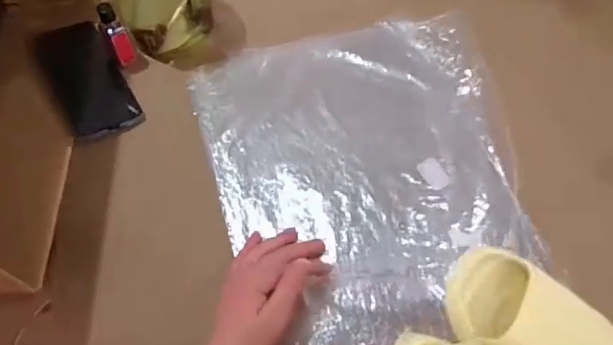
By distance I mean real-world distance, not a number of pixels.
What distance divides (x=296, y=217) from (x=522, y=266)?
0.232 metres

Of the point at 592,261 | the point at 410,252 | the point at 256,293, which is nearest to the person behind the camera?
the point at 256,293

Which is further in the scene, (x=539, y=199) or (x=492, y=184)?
(x=539, y=199)

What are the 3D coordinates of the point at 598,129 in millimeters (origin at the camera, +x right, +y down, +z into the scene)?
(379, -56, 701)

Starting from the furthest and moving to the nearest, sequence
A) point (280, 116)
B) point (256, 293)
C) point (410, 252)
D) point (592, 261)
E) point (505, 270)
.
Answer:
point (592, 261) > point (280, 116) > point (410, 252) > point (256, 293) > point (505, 270)

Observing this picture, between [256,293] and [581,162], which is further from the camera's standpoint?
[581,162]

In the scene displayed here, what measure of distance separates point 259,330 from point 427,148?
0.927 feet

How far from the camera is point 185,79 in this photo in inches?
25.98

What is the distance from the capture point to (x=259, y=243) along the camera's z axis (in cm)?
54.5

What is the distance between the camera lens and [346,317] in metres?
0.525

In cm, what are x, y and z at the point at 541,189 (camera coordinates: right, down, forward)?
(32.8, 2.4, 75.2)

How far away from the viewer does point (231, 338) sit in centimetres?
45.8

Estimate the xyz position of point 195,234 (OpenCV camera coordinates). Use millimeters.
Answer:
(-125, 70, 590)

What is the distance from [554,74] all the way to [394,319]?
1.450ft

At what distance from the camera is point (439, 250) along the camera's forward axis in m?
0.547

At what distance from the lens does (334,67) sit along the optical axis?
655 mm

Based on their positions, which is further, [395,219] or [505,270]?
[395,219]

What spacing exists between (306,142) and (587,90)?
0.391m

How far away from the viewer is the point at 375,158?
0.605m

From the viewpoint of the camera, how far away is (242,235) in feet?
1.840

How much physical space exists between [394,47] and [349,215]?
0.234 metres

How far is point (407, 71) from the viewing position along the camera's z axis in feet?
2.128

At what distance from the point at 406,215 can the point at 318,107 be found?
0.548ft
